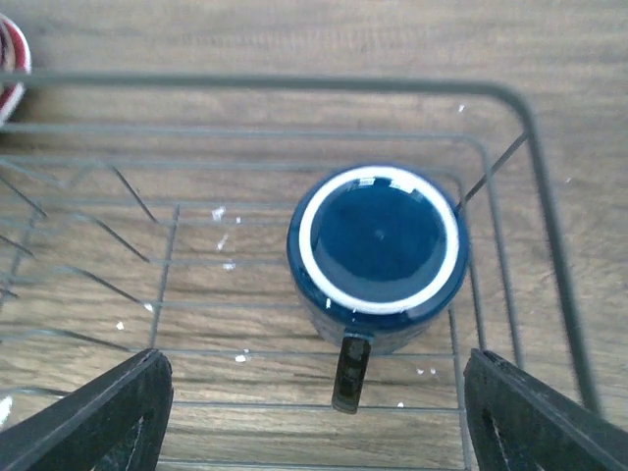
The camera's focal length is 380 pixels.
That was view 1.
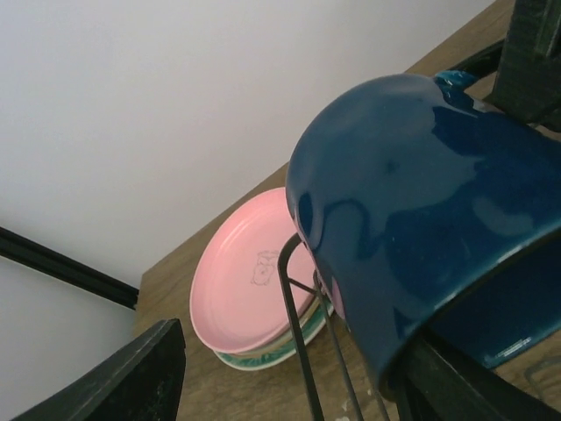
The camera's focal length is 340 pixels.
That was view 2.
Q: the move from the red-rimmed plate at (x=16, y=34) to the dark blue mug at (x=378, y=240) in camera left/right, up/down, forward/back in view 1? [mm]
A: 302 mm right, 187 mm down, 177 mm back
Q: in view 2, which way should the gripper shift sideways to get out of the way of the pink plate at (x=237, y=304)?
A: Right
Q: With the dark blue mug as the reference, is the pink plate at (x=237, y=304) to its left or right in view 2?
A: Left
